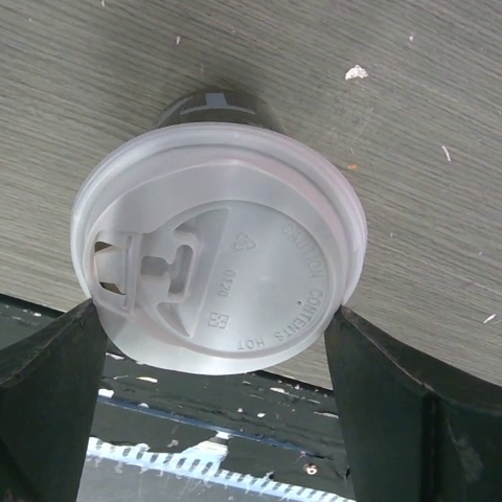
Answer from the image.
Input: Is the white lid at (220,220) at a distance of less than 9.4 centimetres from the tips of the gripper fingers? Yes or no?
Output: yes
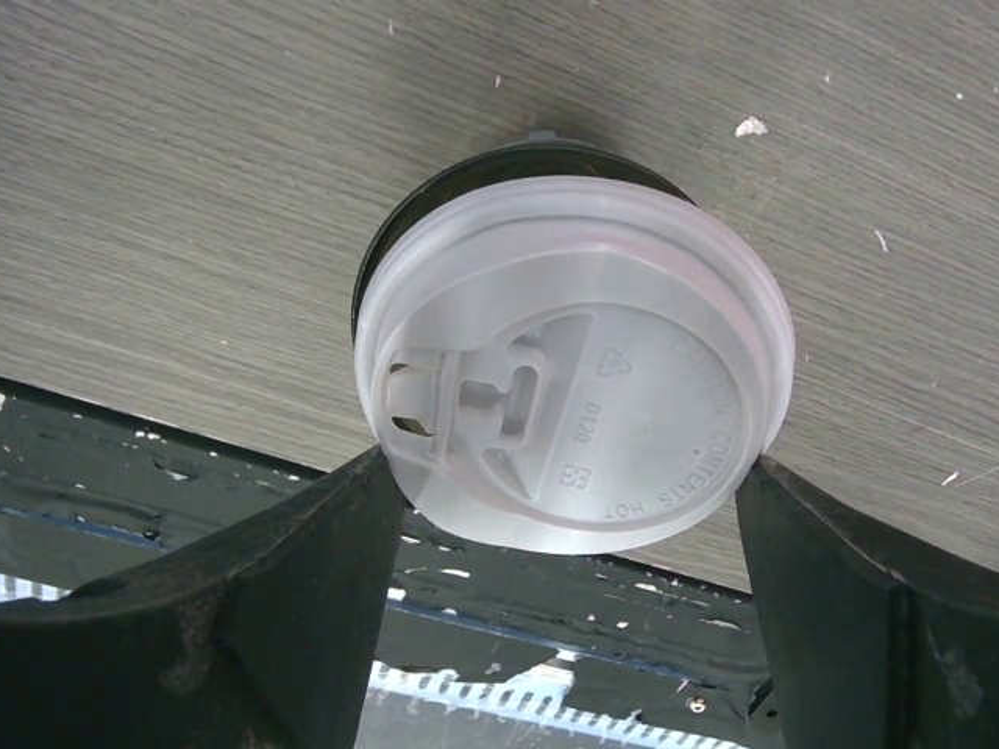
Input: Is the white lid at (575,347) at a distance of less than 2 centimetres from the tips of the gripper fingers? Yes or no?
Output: no
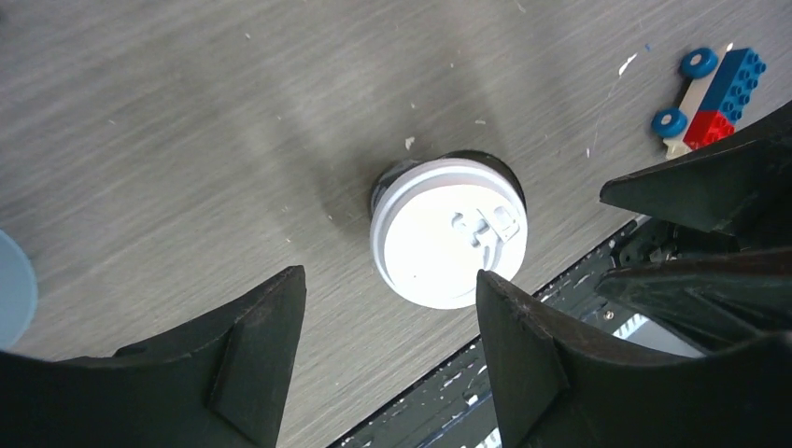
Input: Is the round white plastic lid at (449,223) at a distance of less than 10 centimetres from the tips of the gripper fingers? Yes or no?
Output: yes
